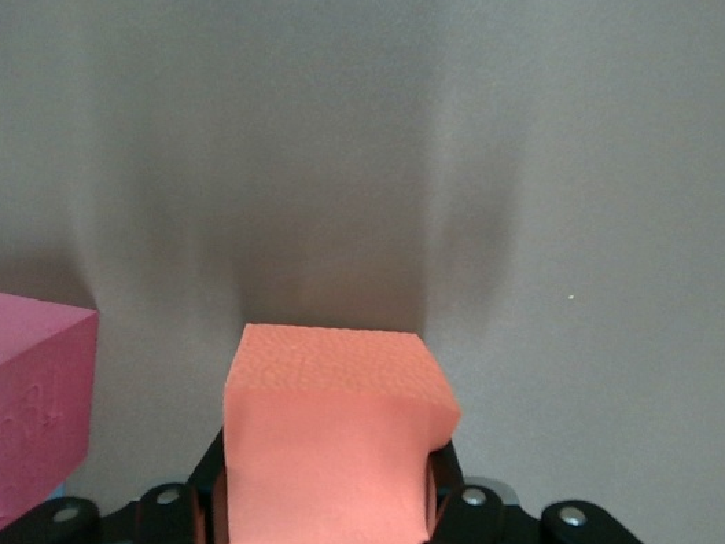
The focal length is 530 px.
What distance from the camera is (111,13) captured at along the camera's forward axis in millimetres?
173

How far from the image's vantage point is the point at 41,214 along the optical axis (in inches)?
7.36

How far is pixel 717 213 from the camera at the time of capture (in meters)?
0.18

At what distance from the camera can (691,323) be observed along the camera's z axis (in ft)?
0.62

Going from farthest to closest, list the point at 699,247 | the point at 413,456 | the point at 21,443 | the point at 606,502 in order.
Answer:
the point at 606,502, the point at 699,247, the point at 21,443, the point at 413,456

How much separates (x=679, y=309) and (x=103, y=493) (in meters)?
0.23

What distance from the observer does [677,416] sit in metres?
0.20

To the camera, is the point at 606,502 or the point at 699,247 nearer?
the point at 699,247

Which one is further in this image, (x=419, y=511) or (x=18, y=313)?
(x=18, y=313)

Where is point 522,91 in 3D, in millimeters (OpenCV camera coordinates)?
(53, -60, 174)

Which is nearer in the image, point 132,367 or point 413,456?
point 413,456

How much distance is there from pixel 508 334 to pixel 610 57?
0.10 metres

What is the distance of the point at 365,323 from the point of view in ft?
0.63

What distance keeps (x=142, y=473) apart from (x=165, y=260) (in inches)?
3.33

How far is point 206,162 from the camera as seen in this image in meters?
0.18

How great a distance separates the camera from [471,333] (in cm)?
19.1

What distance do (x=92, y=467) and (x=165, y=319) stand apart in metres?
0.07

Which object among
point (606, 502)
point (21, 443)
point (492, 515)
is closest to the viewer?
point (492, 515)

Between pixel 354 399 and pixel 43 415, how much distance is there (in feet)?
0.36

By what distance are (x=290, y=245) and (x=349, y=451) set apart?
7.9cm

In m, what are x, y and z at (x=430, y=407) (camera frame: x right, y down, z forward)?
(0.017, 0.034, 0.134)

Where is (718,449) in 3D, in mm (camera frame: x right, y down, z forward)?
(135, 67, 198)

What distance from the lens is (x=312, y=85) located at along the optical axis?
17.6 centimetres
